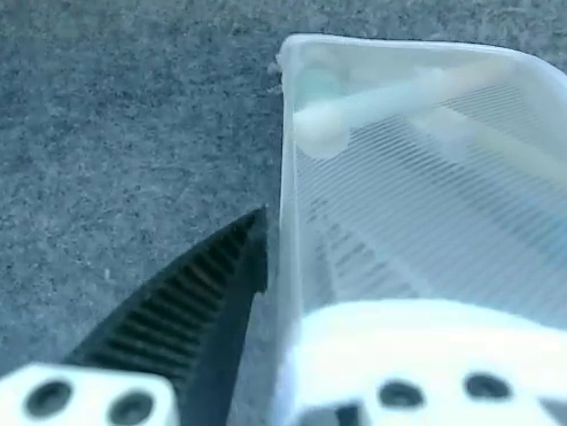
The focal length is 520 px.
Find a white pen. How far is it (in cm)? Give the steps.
Position in the image: (377, 105)
Endpoints: (295, 142), (462, 65)
Size in the image = sqrt((462 - 295)^2 + (142 - 65)^2) = 184 px
Physical size: about 9.7 cm
Depth = focal length * physical size / size in the image = 520 * 9.7 / 184 = 27.4 cm
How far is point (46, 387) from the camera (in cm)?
7.6
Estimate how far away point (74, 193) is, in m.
0.27
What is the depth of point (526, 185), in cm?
25.4
